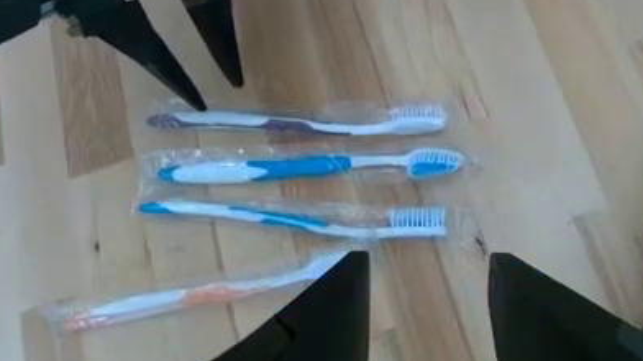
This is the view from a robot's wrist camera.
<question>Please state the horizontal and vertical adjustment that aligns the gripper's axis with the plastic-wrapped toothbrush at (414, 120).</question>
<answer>right 1.0 centimetres; down 2.1 centimetres</answer>
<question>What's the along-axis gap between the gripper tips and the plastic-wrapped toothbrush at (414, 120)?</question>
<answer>approx. 21.5 centimetres</answer>
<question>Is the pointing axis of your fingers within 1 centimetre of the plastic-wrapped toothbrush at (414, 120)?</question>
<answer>no</answer>
